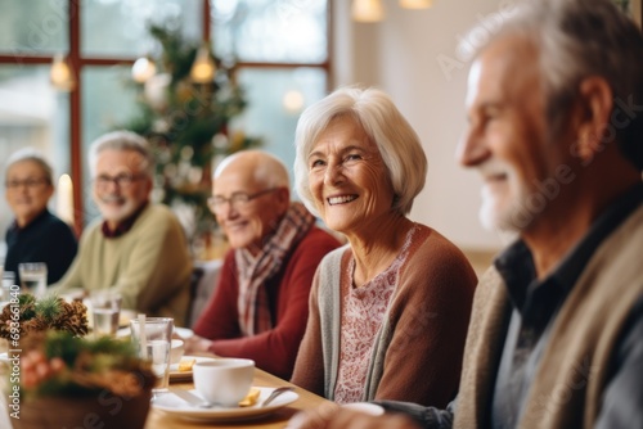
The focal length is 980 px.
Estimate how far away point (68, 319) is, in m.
2.19
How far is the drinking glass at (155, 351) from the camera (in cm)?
208.4
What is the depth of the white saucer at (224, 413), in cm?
186.0
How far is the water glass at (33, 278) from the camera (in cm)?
364.8
